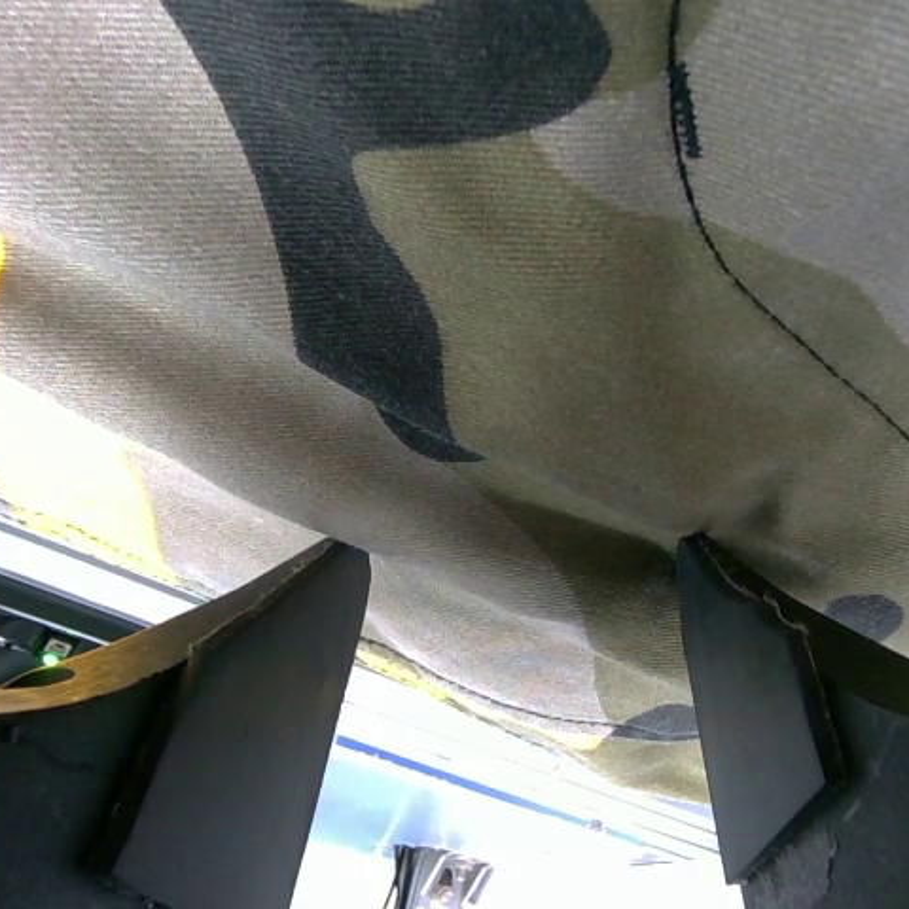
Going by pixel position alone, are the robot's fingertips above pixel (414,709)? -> yes
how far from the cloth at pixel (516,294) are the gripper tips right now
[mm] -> 71
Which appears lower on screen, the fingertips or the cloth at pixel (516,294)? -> the fingertips
